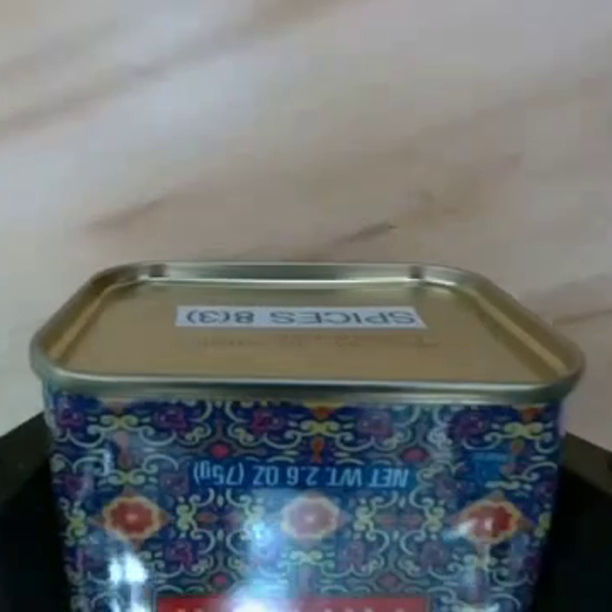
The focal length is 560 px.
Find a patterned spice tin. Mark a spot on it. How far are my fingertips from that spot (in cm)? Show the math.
Where the fingertips would meet: pixel (281, 404), depth ≈ 10.9 cm
Patterned spice tin: pixel (303, 408), depth ≈ 6.1 cm
Ahead = object depth - fingertip depth = 6.1 - 10.9 = -4.8 cm
Right of the fingertips ≈ -0.2 cm
Down from the fingertips ≈ -0.8 cm
Straight-line distance = sqrt(ahead^2 + right^2 + down^2) = sqrt((-4.8)^2 + (-0.2)^2 + (-0.8)^2) = 4.9 cm
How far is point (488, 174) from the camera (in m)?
0.111
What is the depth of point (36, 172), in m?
0.126
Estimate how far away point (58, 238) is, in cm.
13.0
